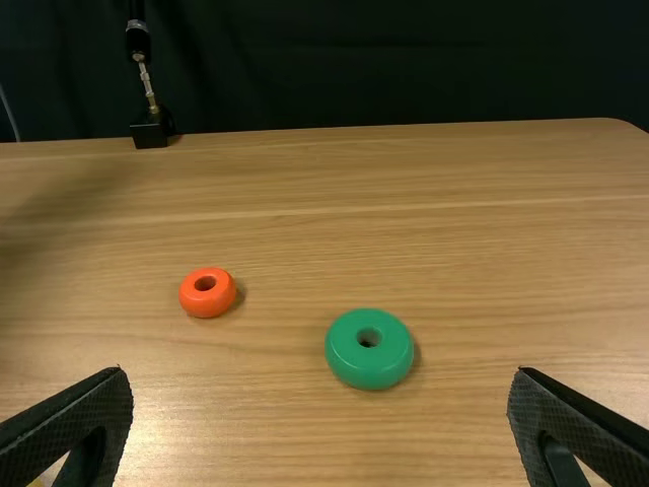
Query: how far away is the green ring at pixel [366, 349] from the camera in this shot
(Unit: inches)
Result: 9.8
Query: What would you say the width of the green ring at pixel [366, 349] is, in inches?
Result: 2.2
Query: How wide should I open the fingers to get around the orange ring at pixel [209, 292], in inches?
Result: 1.7
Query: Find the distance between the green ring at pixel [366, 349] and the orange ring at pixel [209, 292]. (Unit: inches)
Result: 4.9
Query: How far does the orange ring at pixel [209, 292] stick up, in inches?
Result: 0.8
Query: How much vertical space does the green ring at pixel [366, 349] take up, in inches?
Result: 0.8
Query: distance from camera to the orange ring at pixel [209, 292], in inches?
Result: 11.7
